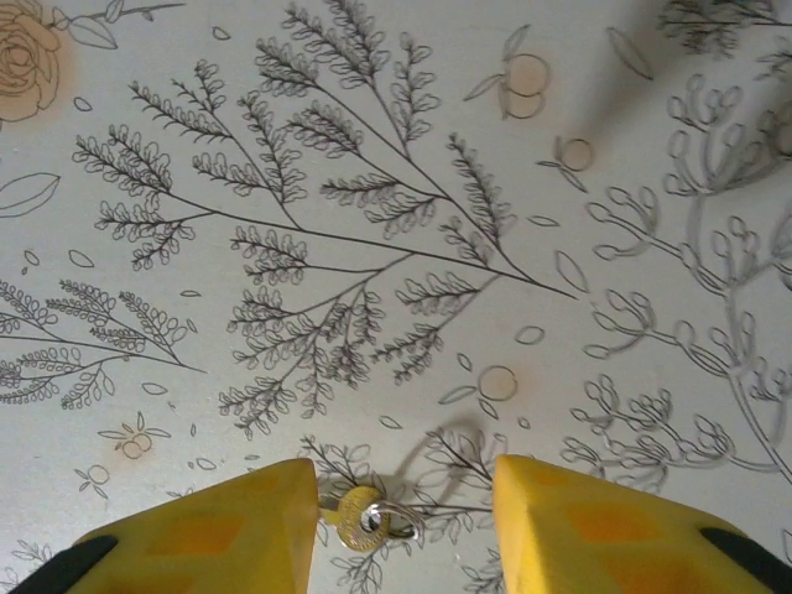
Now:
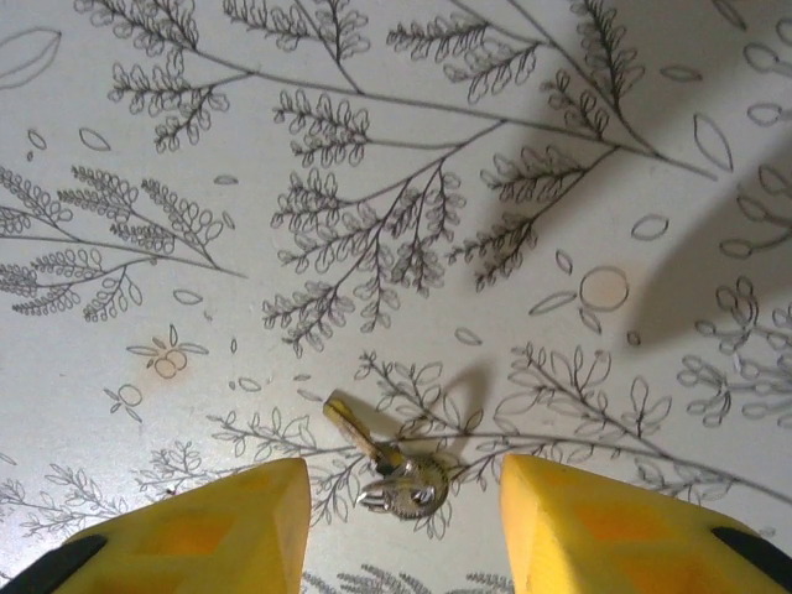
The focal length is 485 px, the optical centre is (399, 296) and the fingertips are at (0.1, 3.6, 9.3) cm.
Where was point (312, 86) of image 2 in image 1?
[262, 222]
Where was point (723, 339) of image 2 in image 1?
[594, 423]
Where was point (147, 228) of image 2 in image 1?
[122, 331]
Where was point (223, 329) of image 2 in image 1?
[184, 416]
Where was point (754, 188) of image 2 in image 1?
[605, 306]
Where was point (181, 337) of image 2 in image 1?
[147, 422]
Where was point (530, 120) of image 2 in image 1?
[432, 252]
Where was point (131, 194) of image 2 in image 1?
[110, 303]
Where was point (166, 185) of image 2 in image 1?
[140, 296]
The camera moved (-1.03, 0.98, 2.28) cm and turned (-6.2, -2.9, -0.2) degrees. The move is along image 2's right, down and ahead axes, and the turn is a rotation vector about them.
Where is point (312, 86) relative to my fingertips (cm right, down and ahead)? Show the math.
In image 1: (262, 222)
Lens distortion: small
Without the rotation = (262, 222) rotated by (6.2, 2.9, 0.2) degrees = (286, 168)
Disparity in y = 168 − 86 = 82 px
Pixels from centre = 168 − 296 = -128 px
Depth = (focal length × move down − pixels from centre × move ahead) ÷ disparity = (485 × 0.98 − (-128) × 2.28) ÷ 82 = (475.3 − (-291.84)) ÷ 82 = 767.14 ÷ 82 = 9.4 cm
Right of the camera = (x − centre x) × depth ÷ focal length = (312 − 399) × 9.4 ÷ 485 = -1.7 cm
Down from the camera = (y − centre y) × depth ÷ focal length = (86 − 296) × 9.4 ÷ 485 = -4.1 cm
From the fingertips = (right, down, depth) − fingertips = (-1.7, -4.1, 9.4) − (0.1, 3.6, 9.3) = (-1.8, -7.7, 0.1) cm
Would the fingertips close on that exact spot? no
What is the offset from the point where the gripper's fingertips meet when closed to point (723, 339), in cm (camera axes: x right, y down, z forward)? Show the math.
In image 1: (594, 423)
Lens distortion: small
Without the rotation = (594, 423) rotated by (6.2, 2.9, 0.2) degrees = (618, 371)
Disparity in x = 618 − 723 = -105 px
Pixels from centre = 618 − 399 = 219 px
Depth = (focal length × move right − pixels from centre × move ahead) ÷ disparity = (485 × (-1.03) − 219 × 2.28) ÷ (-105) = (-499.55 − 499.32) ÷ (-105) = -998.87 ÷ (-105) = 9.5 cm
Right of the camera = (x − centre x) × depth ÷ focal length = (723 − 399) × 9.5 ÷ 485 = 6.3 cm
Down from the camera = (y − centre y) × depth ÷ focal length = (339 − 296) × 9.5 ÷ 485 = 0.8 cm
From the fingertips = (right, down, depth) − fingertips = (6.3, 0.8, 9.5) − (0.1, 3.6, 9.3) = (6.2, -2.8, 0.2) cm
Would the fingertips close on that exact spot? no
